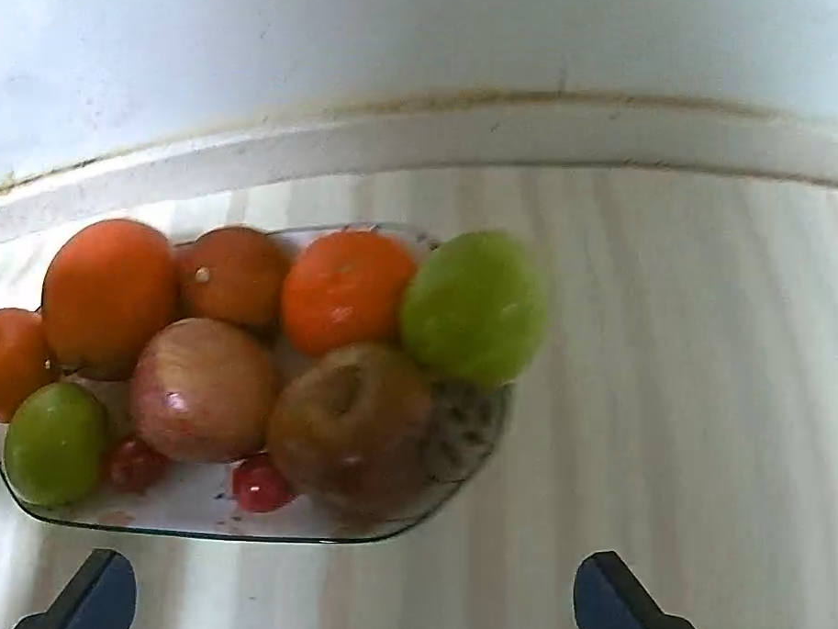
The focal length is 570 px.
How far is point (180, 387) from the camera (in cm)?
21.2
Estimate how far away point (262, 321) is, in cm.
25.4
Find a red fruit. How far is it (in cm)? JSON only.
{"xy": [262, 488], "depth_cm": 23.0}
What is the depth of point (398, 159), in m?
0.322
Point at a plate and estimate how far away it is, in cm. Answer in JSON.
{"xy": [190, 501], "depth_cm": 25.4}
